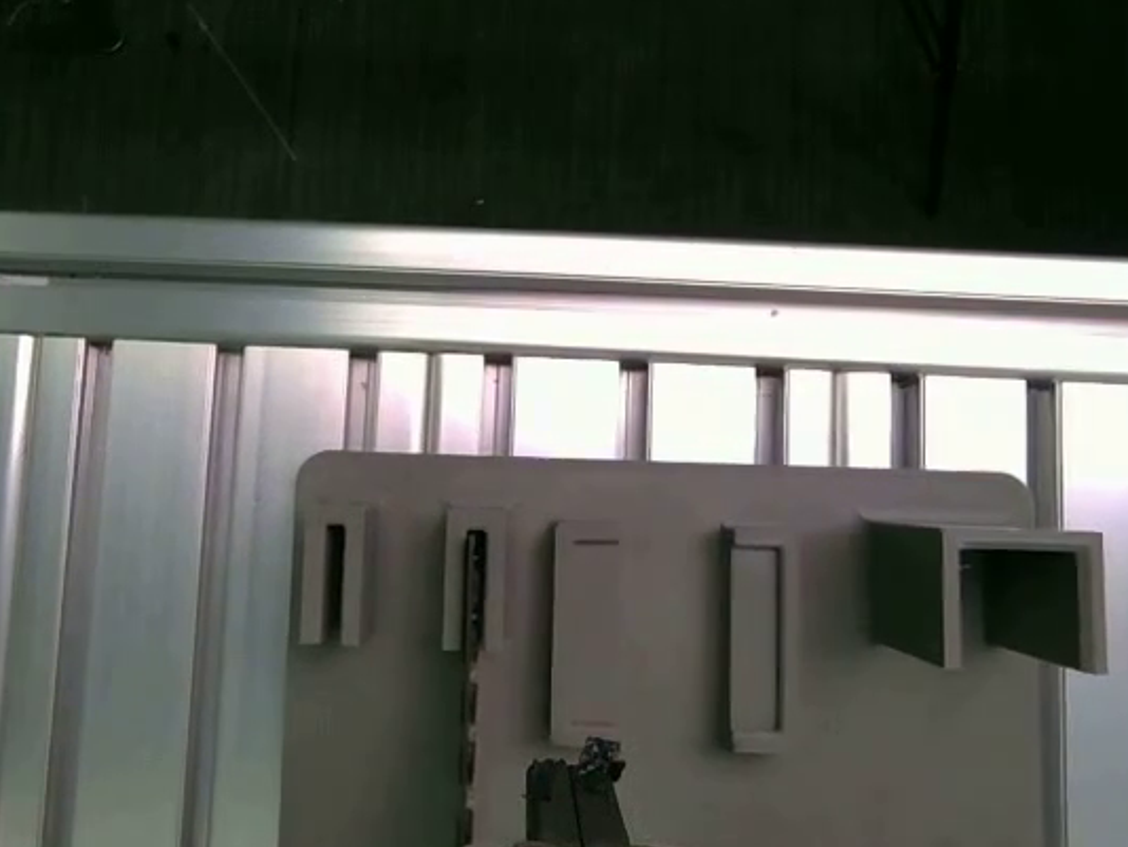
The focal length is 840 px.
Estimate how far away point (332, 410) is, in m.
0.242
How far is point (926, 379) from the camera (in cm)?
24.2
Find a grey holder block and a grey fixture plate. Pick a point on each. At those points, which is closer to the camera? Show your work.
Grey holder block: pixel (1040, 577), depth ≈ 20.8 cm
Grey fixture plate: pixel (706, 641), depth ≈ 23.0 cm
Comparison: 20.8 < 23.0
Closer to the camera: grey holder block
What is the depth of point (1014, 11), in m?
1.079
